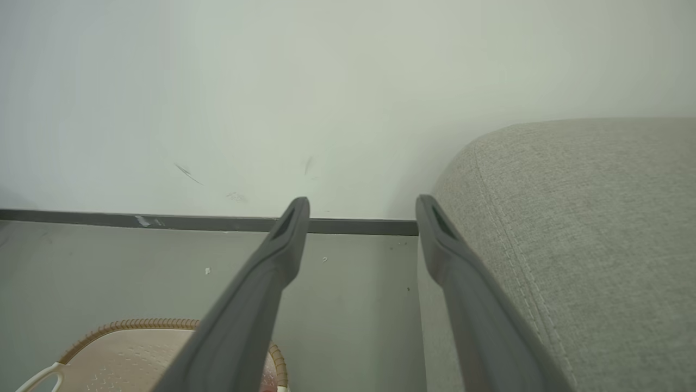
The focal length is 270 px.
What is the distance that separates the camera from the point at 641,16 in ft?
0.881

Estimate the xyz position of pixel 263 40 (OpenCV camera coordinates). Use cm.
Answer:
(-10.8, -19.5, 34.1)

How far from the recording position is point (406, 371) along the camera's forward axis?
0.385 m

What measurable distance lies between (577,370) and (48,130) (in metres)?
0.794

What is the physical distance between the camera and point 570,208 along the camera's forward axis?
15.2 centimetres

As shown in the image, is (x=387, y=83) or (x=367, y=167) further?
(x=367, y=167)

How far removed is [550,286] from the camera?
0.131m

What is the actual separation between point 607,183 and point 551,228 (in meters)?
0.046

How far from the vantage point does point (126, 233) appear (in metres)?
0.642

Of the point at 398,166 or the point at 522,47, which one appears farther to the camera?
the point at 398,166

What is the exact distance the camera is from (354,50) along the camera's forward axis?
1.106ft

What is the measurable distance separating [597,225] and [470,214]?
2.91 inches

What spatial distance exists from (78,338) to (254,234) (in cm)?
35.3

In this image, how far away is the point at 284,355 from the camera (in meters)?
0.415

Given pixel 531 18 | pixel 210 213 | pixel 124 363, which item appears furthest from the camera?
pixel 210 213

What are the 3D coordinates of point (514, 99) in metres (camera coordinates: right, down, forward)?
(0.216, -0.122, 0.351)

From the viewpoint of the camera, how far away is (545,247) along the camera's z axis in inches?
5.67

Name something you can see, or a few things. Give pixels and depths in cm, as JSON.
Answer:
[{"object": "basket", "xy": [135, 337], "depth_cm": 33.2}, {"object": "dark skirting strip", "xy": [163, 221], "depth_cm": 62.8}]
